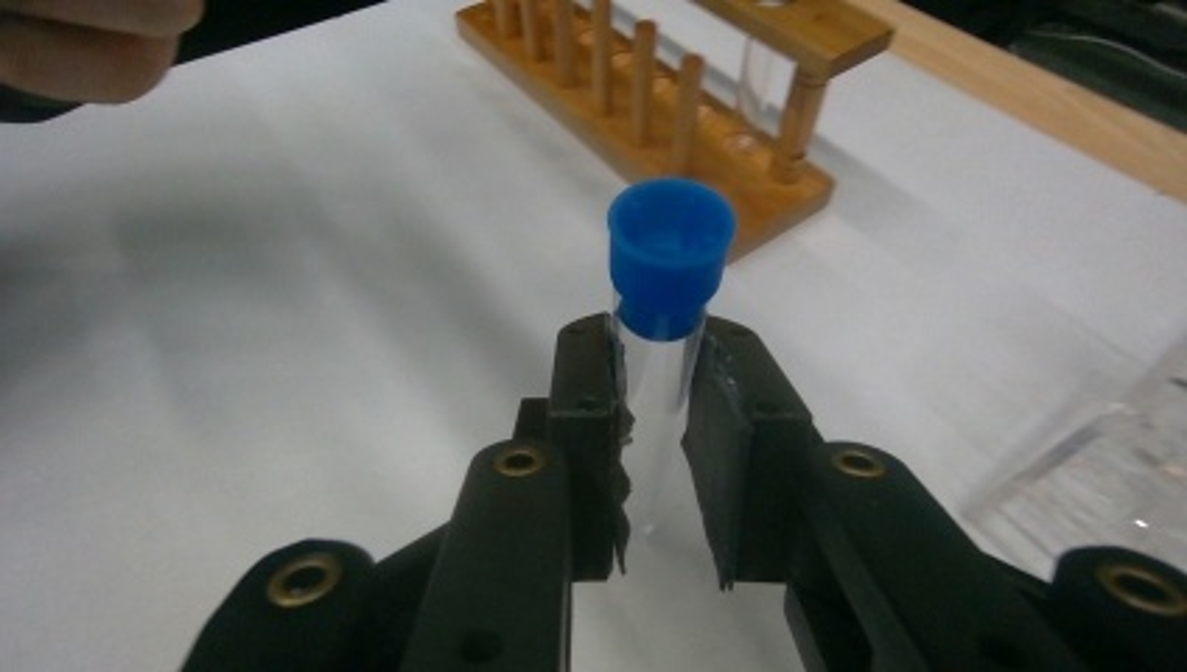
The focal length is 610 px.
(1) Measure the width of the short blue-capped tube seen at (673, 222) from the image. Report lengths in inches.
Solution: 0.5 inches
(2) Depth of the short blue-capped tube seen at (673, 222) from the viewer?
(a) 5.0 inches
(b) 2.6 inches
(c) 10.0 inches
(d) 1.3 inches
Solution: (b)
